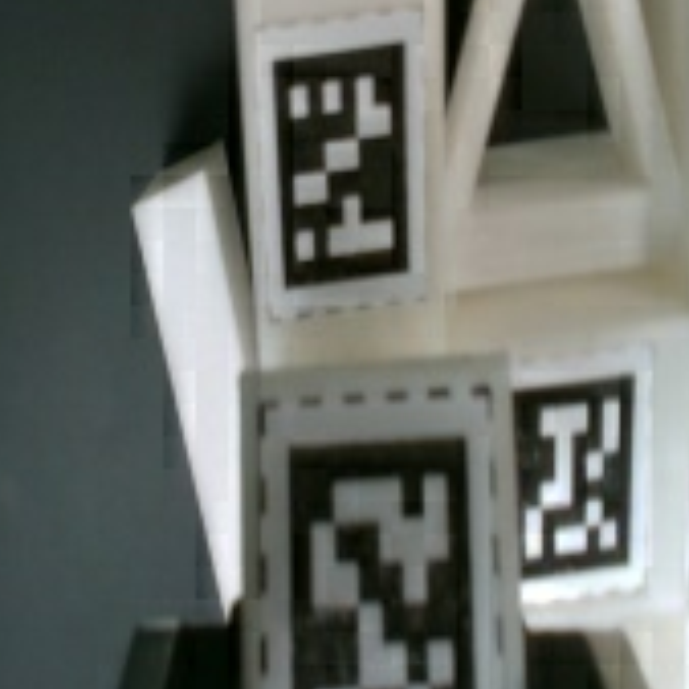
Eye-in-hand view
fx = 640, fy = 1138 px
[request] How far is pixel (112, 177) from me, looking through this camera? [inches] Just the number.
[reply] 7.8
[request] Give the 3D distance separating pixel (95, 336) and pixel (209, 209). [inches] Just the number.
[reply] 2.4
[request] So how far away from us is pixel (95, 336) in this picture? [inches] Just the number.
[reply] 8.2
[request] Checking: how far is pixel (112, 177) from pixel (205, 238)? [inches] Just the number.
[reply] 1.8
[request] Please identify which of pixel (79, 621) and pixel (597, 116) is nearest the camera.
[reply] pixel (597, 116)
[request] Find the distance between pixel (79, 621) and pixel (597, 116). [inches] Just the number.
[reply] 7.7
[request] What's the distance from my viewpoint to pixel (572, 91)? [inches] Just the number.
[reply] 7.7
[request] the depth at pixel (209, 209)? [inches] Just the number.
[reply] 6.8
